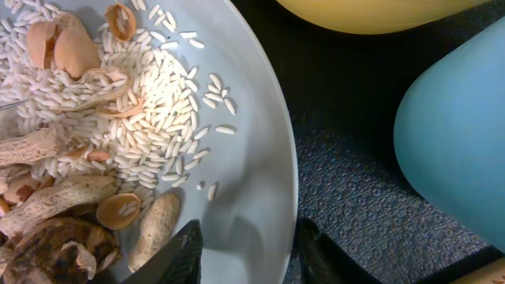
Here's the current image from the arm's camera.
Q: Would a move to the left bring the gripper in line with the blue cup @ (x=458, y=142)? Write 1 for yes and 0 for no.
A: 0
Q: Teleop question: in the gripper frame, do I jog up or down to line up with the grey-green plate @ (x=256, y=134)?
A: Up
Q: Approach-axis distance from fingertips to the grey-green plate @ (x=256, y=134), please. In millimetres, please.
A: Around 15 millimetres
